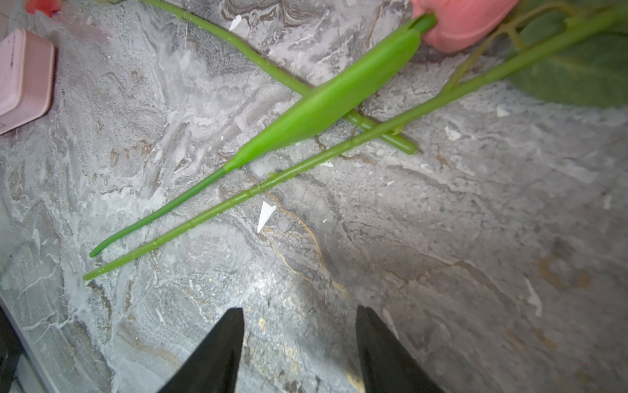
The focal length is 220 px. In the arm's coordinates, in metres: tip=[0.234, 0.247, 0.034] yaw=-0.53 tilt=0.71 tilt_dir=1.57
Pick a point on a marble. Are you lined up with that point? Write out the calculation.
Marble: at (472, 236)
Going straight down, the gripper lands at: (322, 300)
Offset right in the picture ~ 0.069 m
Offset up in the picture ~ 0.034 m
Picture right, in the arm's axes = (cos(yaw), sin(yaw)) = (cos(-0.53), sin(-0.53)) = (0.863, -0.506)
Picture up, in the arm's axes = (-sin(yaw), cos(yaw)) = (0.506, 0.863)
Move = offset right * picture right + offset up * picture up = 0.069 * (0.863, -0.506) + 0.034 * (0.506, 0.863) = (0.077, -0.006) m
Target = tip + move = (0.234, 0.247) + (0.077, -0.006) = (0.311, 0.241) m
Distance to move = sqrt(0.077**2 + (-0.006)**2) = 0.077 m
Lined up (within 0.02 m)? 0.077 >= 0.02, so no
